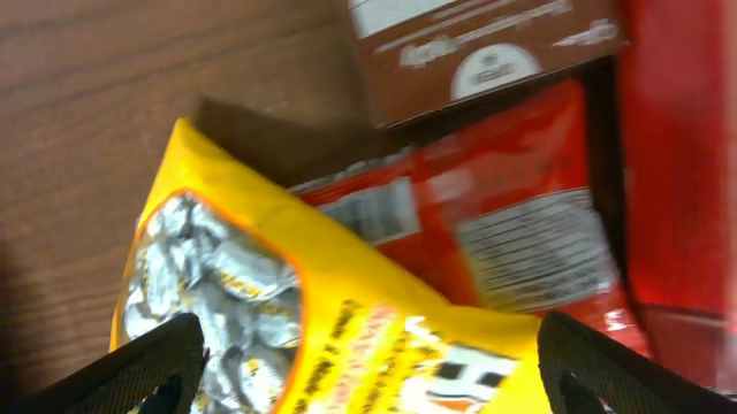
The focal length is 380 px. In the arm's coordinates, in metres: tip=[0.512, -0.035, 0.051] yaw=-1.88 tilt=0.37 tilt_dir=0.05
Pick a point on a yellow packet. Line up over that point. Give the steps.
Yellow packet: pixel (344, 334)
Going straight down, the gripper lands at: (368, 331)
Error right in the picture: about -0.008 m
Error up in the picture: about -0.002 m
Picture right, in the arm's axes = (cos(yaw), sin(yaw)) = (cos(-1.88), sin(-1.88)) = (-0.304, -0.953)
Picture up, in the arm's axes = (-sin(yaw), cos(yaw)) = (0.953, -0.304)
Move = error right * picture right + error up * picture up = -0.008 * (-0.304, -0.953) + (-0.002) * (0.953, -0.304) = (0.001, 0.008) m
Target = tip + move = (0.512, -0.035) + (0.001, 0.008) = (0.513, -0.027) m
Length of the move = sqrt(0.001^2 + 0.008^2) = 0.008 m
Lined up already (within 0.02 m)? 0.008 < 0.02, so yes
